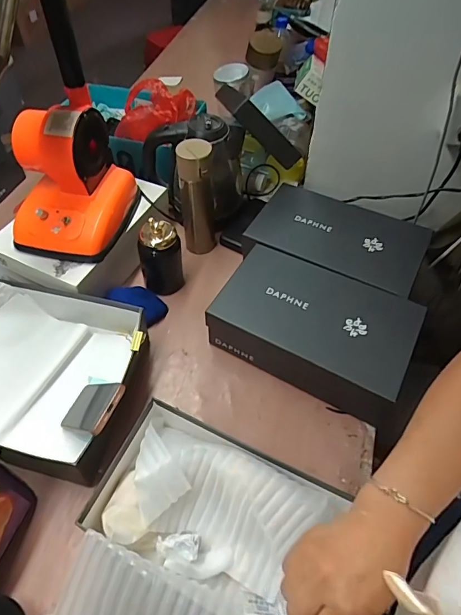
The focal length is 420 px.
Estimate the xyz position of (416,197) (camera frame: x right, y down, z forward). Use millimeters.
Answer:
(347, -210, 813)

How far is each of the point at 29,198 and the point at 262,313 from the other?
457 millimetres

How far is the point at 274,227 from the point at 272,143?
16.7cm

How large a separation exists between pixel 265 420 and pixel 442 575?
31.5 centimetres

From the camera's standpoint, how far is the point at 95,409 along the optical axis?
0.60m

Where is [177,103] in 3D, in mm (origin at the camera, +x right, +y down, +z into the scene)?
(-118, -451, 892)

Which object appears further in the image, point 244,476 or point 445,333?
point 445,333

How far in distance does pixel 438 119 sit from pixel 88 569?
0.85 meters

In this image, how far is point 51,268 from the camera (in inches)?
28.04

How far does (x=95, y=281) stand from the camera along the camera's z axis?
83.0cm

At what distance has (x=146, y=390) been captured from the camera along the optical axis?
703mm

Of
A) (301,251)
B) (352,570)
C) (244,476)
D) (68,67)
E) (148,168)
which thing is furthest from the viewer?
(148,168)

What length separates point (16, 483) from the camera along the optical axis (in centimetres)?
55.1

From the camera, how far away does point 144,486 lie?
0.55 metres

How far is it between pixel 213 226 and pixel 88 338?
338mm

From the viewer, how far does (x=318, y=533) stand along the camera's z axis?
404mm

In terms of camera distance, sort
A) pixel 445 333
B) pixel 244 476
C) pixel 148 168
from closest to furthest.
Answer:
pixel 244 476 < pixel 148 168 < pixel 445 333

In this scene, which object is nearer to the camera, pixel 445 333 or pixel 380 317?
pixel 380 317

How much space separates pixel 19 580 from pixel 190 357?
15.12 inches

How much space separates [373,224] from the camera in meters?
0.80

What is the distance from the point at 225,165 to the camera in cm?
88.3

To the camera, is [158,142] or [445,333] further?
[445,333]

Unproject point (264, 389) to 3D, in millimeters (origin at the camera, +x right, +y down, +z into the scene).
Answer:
(52, 130, 706)
